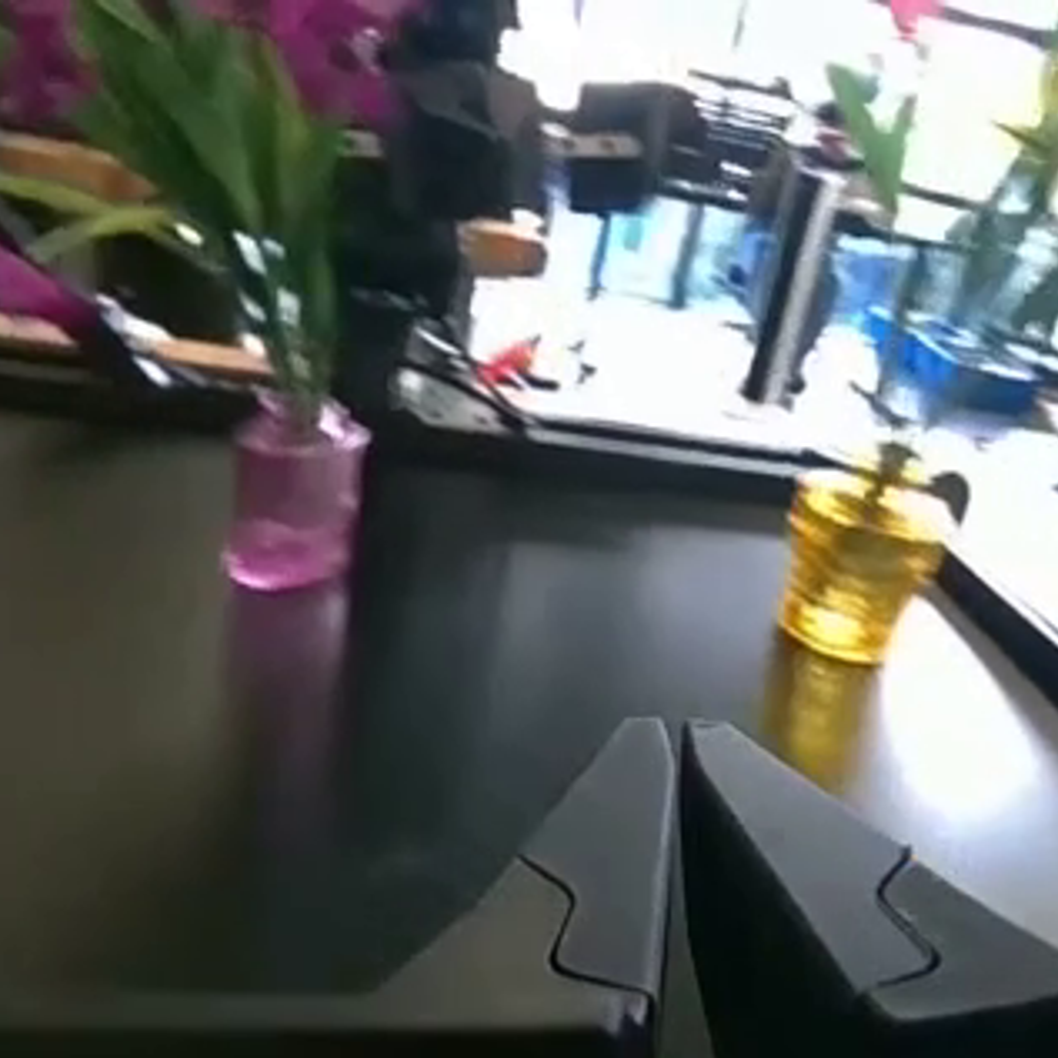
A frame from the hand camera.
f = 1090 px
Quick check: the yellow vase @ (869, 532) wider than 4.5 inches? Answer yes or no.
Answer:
no
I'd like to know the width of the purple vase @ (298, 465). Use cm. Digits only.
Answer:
5.8
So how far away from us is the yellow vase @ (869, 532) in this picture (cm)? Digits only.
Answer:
51.9
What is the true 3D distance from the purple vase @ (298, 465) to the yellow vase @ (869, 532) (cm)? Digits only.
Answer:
26.7
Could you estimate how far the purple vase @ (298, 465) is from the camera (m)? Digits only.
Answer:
0.477
